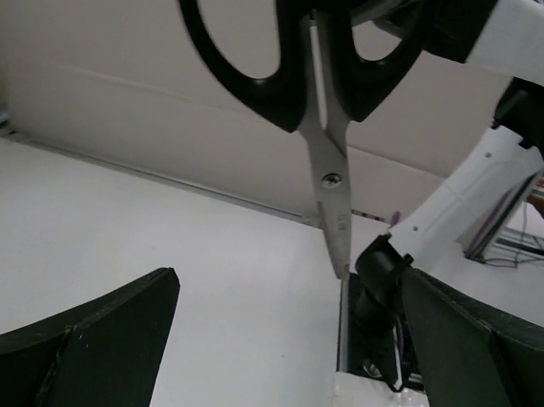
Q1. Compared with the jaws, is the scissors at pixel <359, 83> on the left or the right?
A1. The answer is right.

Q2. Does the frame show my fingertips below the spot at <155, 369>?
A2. No.

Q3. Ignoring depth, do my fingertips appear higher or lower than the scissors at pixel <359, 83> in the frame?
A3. In the frame, the fingertips appear lower than the scissors at pixel <359, 83>.

